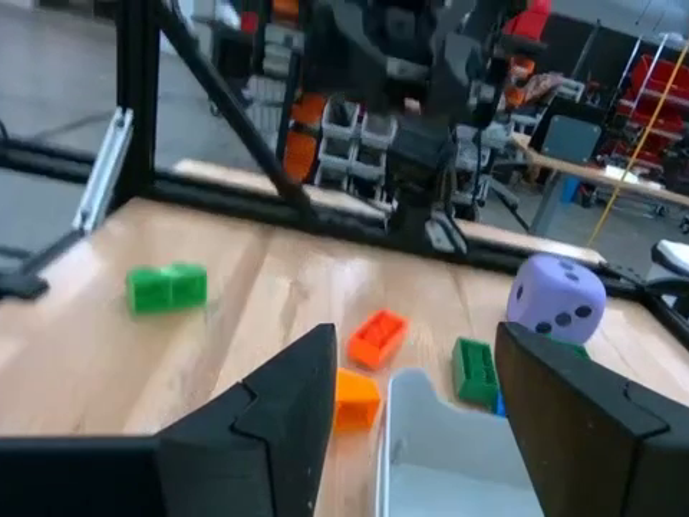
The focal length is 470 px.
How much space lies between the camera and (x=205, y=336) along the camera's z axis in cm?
39.8

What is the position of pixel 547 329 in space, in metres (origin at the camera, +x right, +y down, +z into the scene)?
(0.217, 0.076, 0.482)

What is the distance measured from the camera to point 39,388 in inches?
12.45

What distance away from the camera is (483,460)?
0.308 meters

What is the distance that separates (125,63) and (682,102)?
5004 millimetres

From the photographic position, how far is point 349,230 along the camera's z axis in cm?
62.2

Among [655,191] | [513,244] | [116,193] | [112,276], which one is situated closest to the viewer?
[112,276]

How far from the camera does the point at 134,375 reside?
343mm

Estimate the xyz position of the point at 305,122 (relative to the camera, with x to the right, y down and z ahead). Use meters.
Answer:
(-0.214, -0.747, 2.578)

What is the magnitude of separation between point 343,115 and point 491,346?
2.027m

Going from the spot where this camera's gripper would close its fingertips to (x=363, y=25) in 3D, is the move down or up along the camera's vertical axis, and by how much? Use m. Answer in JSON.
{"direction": "up", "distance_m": 0.184}

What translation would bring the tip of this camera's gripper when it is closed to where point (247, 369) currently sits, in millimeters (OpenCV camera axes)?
(-93, 70, 265)

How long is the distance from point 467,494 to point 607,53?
5.129 metres

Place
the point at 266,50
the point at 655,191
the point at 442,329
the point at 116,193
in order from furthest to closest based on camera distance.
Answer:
the point at 655,191, the point at 116,193, the point at 442,329, the point at 266,50

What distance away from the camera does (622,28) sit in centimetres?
418.1

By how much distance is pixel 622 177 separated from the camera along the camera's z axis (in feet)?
6.650

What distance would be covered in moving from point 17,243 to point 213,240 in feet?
5.932

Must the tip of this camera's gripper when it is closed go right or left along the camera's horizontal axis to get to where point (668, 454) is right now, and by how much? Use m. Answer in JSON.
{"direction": "right", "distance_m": 0.020}

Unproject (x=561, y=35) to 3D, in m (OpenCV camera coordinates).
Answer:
(2.072, -2.125, 4.290)

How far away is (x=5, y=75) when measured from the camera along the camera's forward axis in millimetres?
3719

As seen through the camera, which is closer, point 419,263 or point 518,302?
point 518,302

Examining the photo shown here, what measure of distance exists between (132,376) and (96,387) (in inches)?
0.92

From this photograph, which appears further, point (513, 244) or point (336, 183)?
point (336, 183)

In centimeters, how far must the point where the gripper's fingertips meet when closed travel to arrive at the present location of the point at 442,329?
39.1

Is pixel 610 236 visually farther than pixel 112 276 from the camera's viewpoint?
Yes

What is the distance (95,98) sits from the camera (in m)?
3.758

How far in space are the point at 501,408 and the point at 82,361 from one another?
0.320 meters
